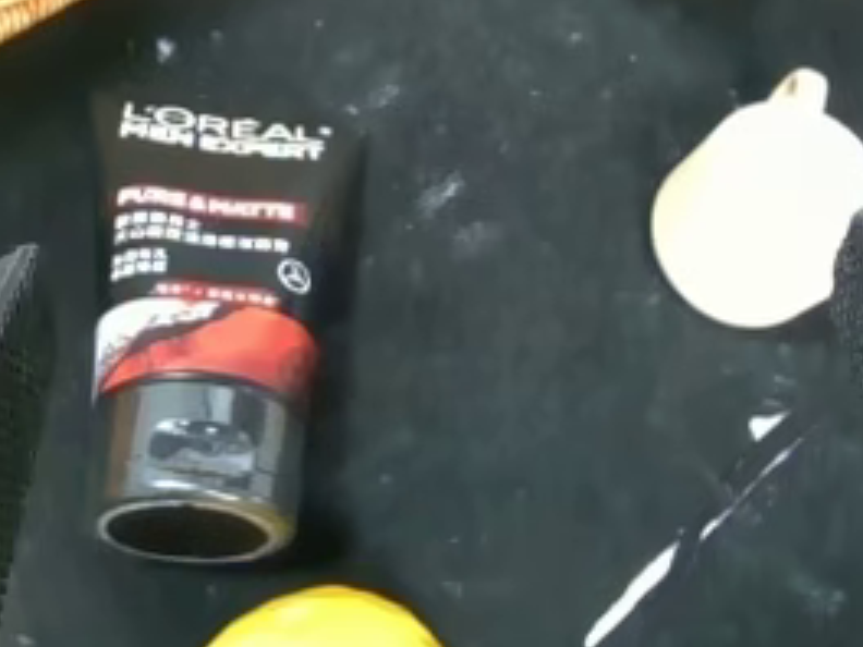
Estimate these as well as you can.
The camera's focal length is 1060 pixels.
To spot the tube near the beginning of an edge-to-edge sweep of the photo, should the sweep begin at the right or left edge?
Left.
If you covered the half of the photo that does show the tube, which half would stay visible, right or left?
Right.
